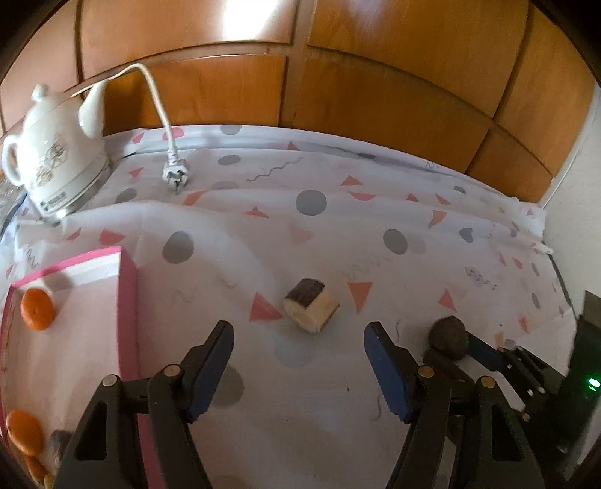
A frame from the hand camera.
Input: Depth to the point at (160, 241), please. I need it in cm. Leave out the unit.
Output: 17.9
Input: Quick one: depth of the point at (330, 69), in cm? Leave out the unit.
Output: 23.8
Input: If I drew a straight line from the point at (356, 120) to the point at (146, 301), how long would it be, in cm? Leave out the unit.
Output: 36.1
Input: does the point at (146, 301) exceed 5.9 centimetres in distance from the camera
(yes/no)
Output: yes
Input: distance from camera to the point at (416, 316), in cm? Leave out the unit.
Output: 18.5
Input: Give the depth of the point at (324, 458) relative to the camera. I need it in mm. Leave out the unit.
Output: 106
